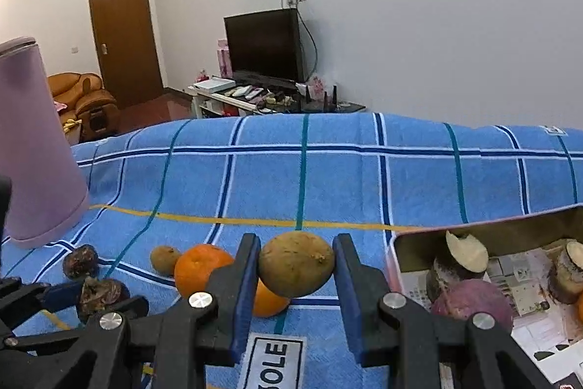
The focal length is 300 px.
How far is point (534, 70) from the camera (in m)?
0.831
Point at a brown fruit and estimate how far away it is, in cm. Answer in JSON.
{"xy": [297, 263], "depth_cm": 10.5}
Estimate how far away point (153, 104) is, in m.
3.855
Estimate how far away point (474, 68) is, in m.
1.041
